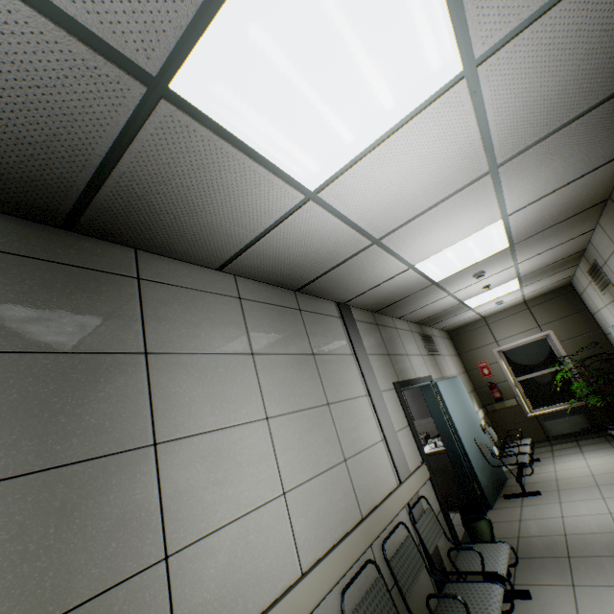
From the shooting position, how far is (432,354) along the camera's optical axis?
21.2 feet

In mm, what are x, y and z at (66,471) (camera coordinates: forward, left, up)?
(1256, 983, -673)

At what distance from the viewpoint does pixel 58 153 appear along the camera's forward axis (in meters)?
1.29

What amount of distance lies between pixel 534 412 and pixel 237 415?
838 cm

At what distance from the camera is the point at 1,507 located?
1.08m

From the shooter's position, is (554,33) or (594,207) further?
(594,207)

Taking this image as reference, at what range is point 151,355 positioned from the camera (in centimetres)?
175

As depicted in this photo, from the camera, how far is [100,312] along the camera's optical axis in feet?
5.36

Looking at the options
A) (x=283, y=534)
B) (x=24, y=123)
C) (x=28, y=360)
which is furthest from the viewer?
(x=283, y=534)

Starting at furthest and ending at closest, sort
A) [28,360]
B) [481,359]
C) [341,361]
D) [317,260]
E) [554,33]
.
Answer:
[481,359] > [341,361] > [317,260] > [554,33] > [28,360]

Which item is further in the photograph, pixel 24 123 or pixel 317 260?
pixel 317 260

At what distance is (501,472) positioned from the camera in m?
5.75

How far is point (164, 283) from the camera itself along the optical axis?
203cm

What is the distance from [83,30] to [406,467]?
13.2ft

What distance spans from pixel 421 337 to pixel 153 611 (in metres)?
5.96

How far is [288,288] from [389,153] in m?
1.64

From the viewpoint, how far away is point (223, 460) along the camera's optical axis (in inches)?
70.9

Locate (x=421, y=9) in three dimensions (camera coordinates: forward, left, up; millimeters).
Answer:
(1187, -443, 1151)

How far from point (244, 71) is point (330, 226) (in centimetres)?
126

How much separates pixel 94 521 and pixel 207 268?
1655 millimetres

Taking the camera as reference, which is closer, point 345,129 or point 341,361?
point 345,129

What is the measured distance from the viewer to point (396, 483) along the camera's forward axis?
3.16 m

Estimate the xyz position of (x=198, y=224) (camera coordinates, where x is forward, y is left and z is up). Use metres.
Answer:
(1.92, 0.68, 0.51)
